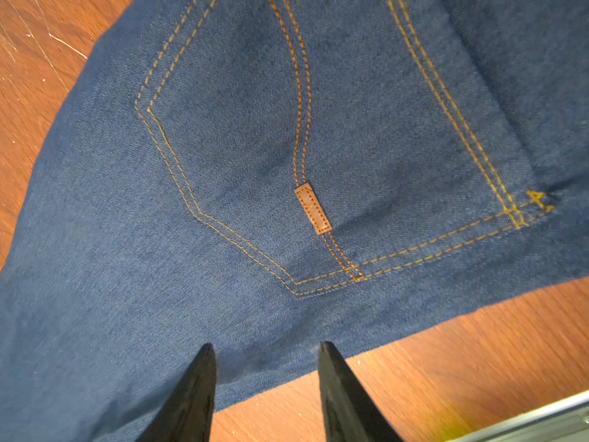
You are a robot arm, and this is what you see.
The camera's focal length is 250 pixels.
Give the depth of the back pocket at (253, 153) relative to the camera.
Approx. 5.2 in.
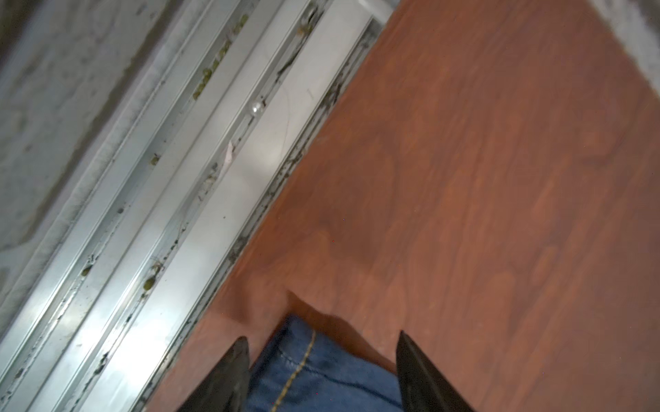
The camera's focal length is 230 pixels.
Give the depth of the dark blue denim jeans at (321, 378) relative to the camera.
Approx. 4.5 in.
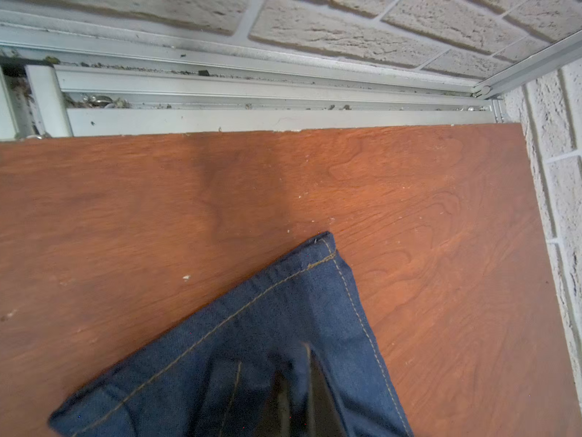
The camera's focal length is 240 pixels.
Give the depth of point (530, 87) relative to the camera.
Approx. 17.4 in.
